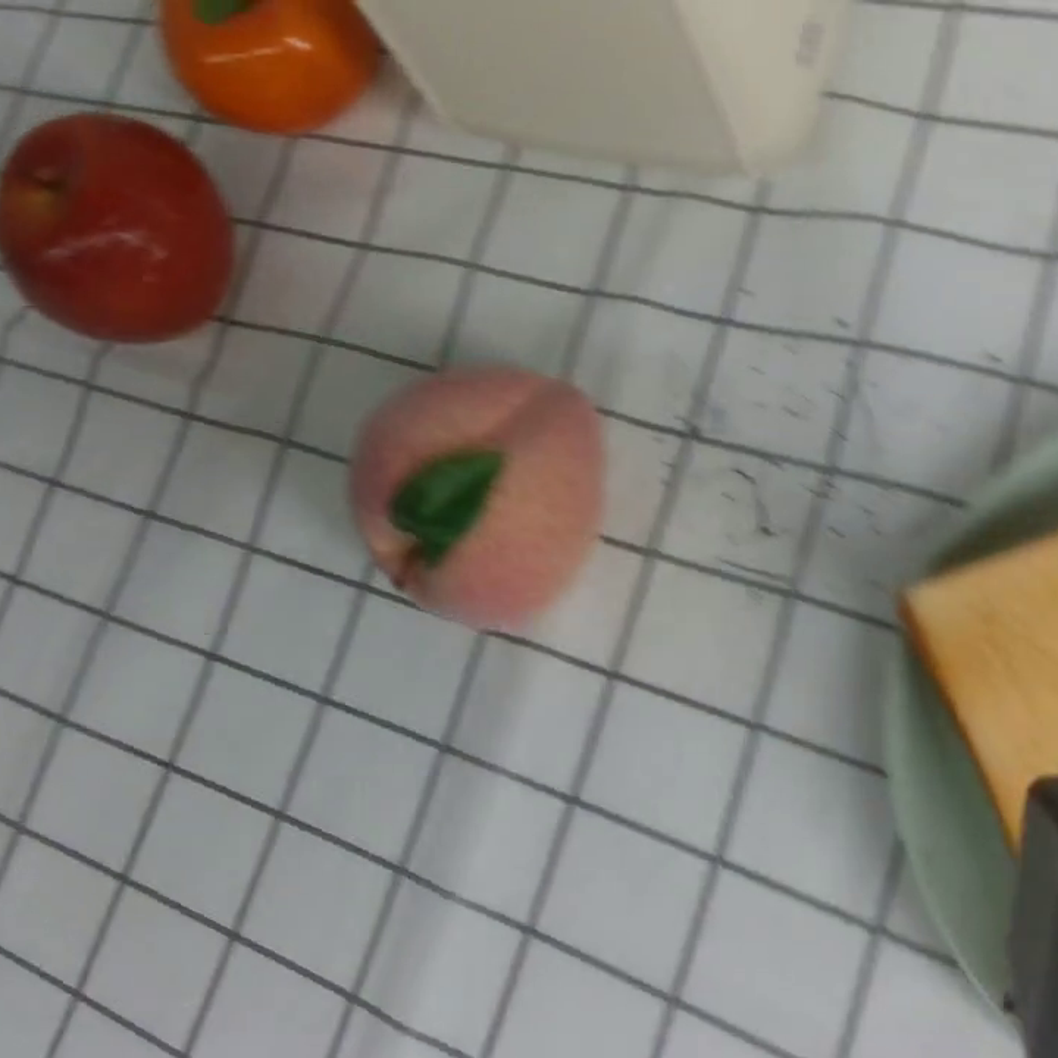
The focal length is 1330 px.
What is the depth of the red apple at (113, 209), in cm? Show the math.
Actual size ≈ 7.7 cm
Edge pixels: (113, 115), (113, 340)
Apparent size = 340 - 115 = 225 px
Depth = focal length · actual size / apparent size = 1330 · 7.7 / 225 = 45.5 cm
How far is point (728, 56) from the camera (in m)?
0.362
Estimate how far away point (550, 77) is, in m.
0.395
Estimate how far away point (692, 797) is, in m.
0.398
